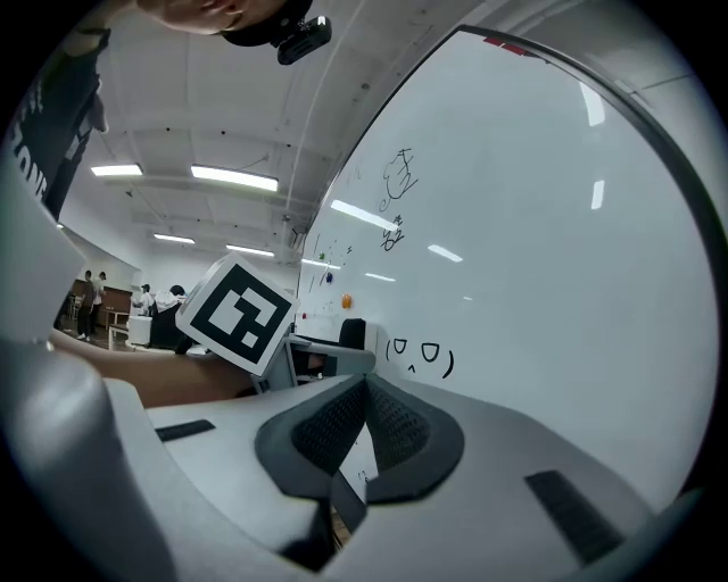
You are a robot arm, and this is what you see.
- Let me know the depth of the spot at pixel 493,192.
Options: 0.236 meters | 0.112 meters | 0.497 meters
- 0.112 meters
- Please tell me the depth of the spot at pixel 254,387 as seen from the camera.
Options: 0.064 meters | 0.039 meters | 0.104 meters | 0.024 meters
- 0.104 meters
- Estimate how far from the lens the spot at pixel 511,224 is.
Options: 0.100 meters | 0.063 meters
- 0.100 meters
- From this vantage point, how far off is the spot at pixel 313,209?
Options: 1.776 meters | 3.173 meters | 0.556 meters | 0.994 meters
- 3.173 meters
